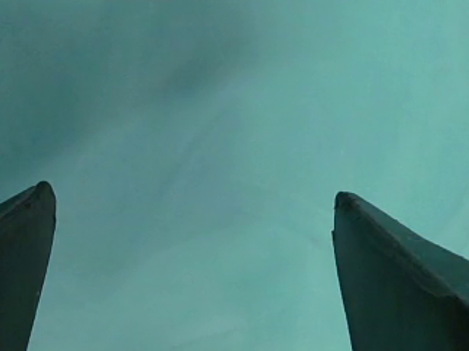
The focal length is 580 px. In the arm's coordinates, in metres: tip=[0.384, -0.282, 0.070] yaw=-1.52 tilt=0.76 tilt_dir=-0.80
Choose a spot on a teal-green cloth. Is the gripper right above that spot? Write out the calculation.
Teal-green cloth: at (208, 6)
Spot straight below the gripper: (103, 135)
Gap right in the picture: about 0.040 m
Gap up in the picture: about 0.038 m
Picture right, in the arm's axes = (cos(yaw), sin(yaw)) = (cos(-1.52), sin(-1.52)) = (0.051, -0.999)
Picture up, in the arm's axes = (-sin(yaw), cos(yaw)) = (0.999, 0.051)
Move = gap right * picture right + gap up * picture up = 0.040 * (0.051, -0.999) + 0.038 * (0.999, 0.051) = (0.040, -0.038) m
New position = tip + move = (0.384, -0.282) + (0.040, -0.038) = (0.424, -0.320) m
Length of the move = sqrt(0.040^2 + (-0.038)^2) = 0.055 m
Lined up (within 0.02 m)? 0.055 >= 0.02, so no
